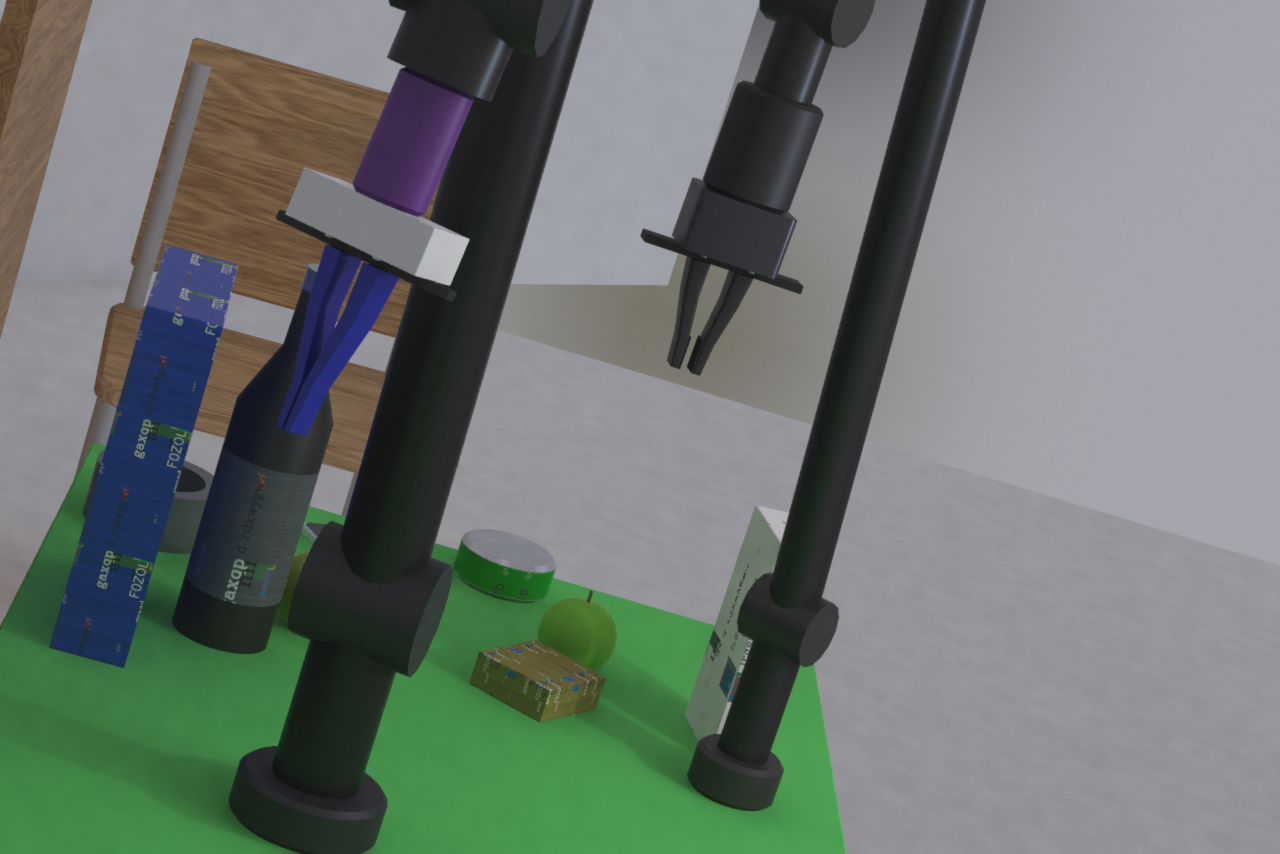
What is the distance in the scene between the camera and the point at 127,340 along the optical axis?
472.6 cm

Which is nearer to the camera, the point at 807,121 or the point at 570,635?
the point at 807,121

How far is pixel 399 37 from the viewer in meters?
1.907

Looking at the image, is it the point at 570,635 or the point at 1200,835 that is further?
the point at 1200,835

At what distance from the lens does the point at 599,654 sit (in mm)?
2831

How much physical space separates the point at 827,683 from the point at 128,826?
3.503 meters

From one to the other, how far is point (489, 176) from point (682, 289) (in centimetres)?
19.6

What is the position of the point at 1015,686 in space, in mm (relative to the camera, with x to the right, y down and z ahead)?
(651, 450, 6044)

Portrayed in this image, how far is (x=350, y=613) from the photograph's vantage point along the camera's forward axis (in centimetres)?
231.5

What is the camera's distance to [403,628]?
2310 mm

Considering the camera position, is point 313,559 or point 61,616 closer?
point 313,559

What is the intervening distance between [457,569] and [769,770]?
0.426 meters

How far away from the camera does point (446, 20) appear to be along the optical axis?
1.889m

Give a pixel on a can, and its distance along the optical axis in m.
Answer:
[504, 566], 2.961 m

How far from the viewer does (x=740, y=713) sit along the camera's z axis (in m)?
2.674

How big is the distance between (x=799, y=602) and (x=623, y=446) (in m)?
4.075

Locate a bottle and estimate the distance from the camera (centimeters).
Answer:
[254, 509], 262.7 centimeters

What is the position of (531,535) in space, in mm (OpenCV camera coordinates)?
(-187, 187, 6006)

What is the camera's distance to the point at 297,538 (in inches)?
104.83
